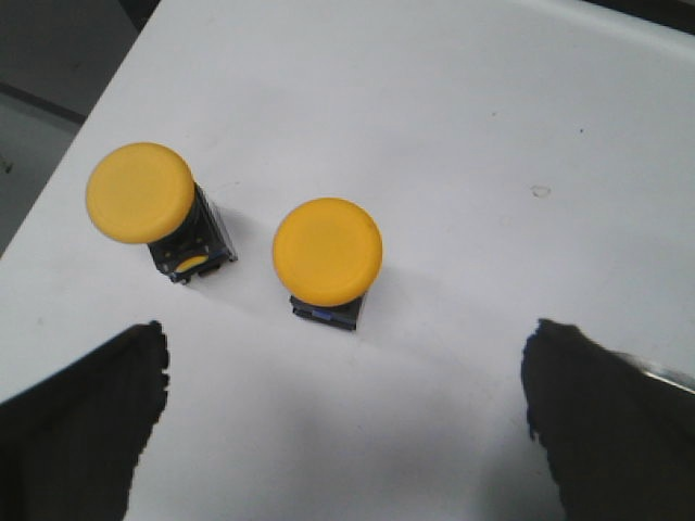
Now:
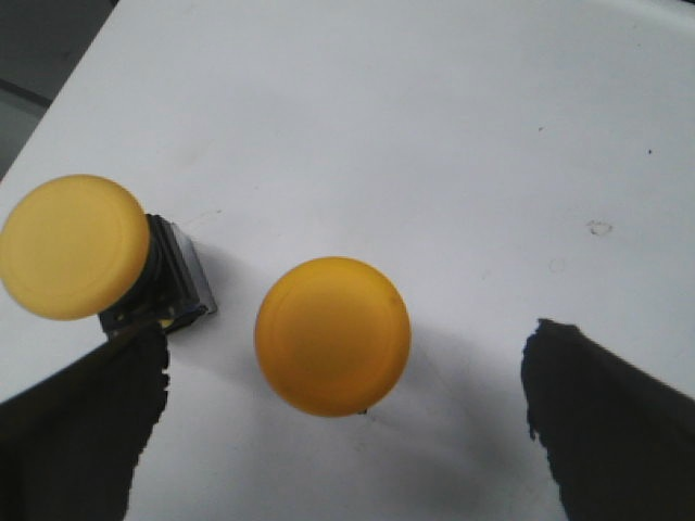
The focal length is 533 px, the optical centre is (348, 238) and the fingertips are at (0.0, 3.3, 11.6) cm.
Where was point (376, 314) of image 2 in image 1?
[357, 234]
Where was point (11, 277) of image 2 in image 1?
[96, 212]
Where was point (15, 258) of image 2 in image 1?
[98, 200]
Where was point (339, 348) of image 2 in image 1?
[332, 258]
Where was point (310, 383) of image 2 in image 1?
[311, 281]
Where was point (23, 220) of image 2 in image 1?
[103, 174]
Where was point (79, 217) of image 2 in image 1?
[145, 172]
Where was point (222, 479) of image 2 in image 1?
[243, 387]
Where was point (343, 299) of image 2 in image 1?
[334, 225]
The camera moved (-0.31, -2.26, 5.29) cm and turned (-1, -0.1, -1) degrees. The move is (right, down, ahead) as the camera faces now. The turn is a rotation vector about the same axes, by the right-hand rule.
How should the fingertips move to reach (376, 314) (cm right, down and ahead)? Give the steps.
Match in image 1: (357, 234)
Lens distortion: small
Without the rotation = (357, 234) rotated by (1, 0.1, 1) degrees = (358, 225)
Parallax in y = 225 - 314 = -89 px
Pixels from centre = 225 - 238 = -13 px
Depth = (focal length × move down - pixels from centre × move ahead) / parallax = (533 × (-2.26) - (-13) × 5.29) / (-89) = (-1204.58 - (-68.77)) / (-89) = -1135.81 / (-89) = 12.8 cm
Right of the camera = (x - centre x) × depth / focal length = (376 - 348) × 12.8 / 533 = 0.7 cm
Down from the camera = (y - centre y) × depth / focal length = (314 - 238) × 12.8 / 533 = 1.8 cm
From the fingertips = (right, down, depth) - fingertips = (0.7, 1.8, 12.8) - (0.0, 3.3, 11.6) = (0.7, -1.5, 1.2) cm
Between the fingers? no
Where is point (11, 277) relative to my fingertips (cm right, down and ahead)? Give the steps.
Match in image 1: (96, 212)
Lens distortion: small
Without the rotation = (96, 212) rotated by (1, 0.1, 1) degrees = (97, 198)
Parallax in x = 97 - 11 = 86 px
Pixels from centre = 97 - 348 = -251 px
Depth = (focal length × move right - pixels from centre × move ahead) / parallax = (533 × (-0.31) - (-251) × 5.29) / 86 = (-165.23 - (-1327.79)) / 86 = 1162.56 / 86 = 13.5 cm
Right of the camera = (x - centre x) × depth / focal length = (11 - 348) × 13.5 / 533 = -8.5 cm
Down from the camera = (y - centre y) × depth / focal length = (277 - 238) × 13.5 / 533 = 1.0 cm
From the fingertips = (right, down, depth) - fingertips = (-8.5, 1.0, 13.5) - (0.0, 3.3, 11.6) = (-8.5, -2.3, 1.9) cm
Between the fingers? no
